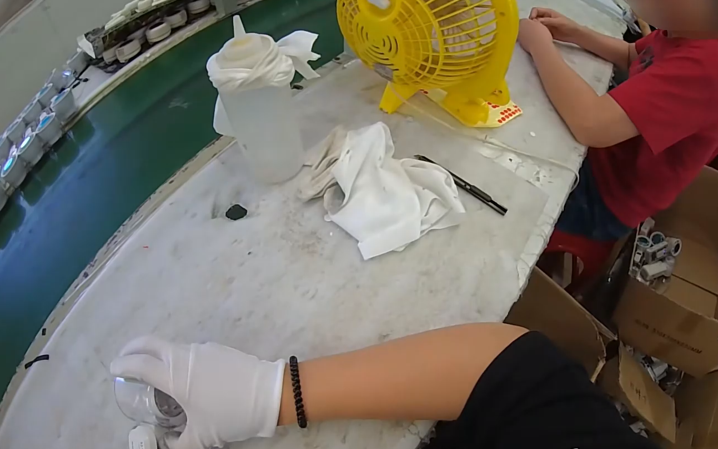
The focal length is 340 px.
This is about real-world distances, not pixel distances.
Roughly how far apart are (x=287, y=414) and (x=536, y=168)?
0.420 m

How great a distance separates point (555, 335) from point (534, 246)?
552 millimetres

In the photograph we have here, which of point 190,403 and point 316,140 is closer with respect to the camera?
point 190,403

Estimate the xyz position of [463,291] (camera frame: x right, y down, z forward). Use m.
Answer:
(0.104, 0.065, 0.323)

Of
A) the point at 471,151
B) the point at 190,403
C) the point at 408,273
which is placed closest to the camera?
the point at 190,403

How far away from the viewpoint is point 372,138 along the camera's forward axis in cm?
36.2

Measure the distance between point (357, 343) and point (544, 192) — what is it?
0.304 m

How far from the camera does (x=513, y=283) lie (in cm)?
32.3

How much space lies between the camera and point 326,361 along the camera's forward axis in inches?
9.40

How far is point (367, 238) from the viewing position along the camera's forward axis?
0.345 meters

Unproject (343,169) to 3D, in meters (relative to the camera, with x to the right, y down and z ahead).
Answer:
(-0.016, -0.057, 0.350)

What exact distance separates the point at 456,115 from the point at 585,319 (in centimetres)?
57.9

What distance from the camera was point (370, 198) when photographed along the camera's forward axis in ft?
1.169

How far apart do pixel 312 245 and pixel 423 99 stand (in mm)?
293

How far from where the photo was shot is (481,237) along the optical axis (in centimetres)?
35.0

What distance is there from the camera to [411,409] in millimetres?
224

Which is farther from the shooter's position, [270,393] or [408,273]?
[408,273]

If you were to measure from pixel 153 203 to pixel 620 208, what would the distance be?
2.961 feet

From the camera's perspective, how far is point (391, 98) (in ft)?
1.485

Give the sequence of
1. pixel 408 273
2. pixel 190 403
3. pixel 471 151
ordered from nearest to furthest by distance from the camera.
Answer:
pixel 190 403, pixel 408 273, pixel 471 151

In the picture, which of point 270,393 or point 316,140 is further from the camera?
point 316,140

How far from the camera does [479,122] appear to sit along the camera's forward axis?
446 millimetres

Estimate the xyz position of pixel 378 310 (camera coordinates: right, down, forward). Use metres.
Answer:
(0.018, 0.082, 0.319)
